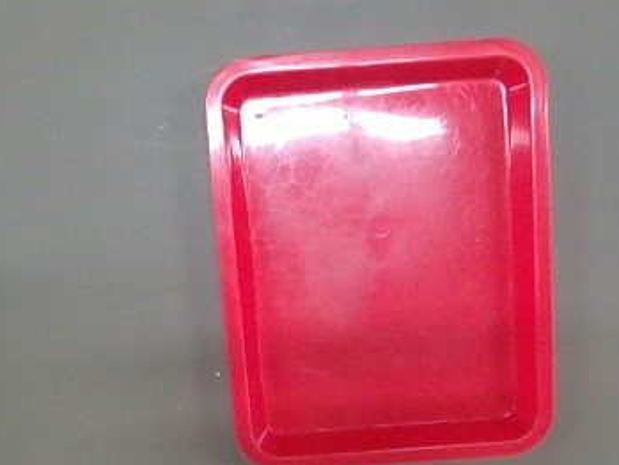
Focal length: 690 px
For the tray @ <382, 173>, the width is 10.4 inches.
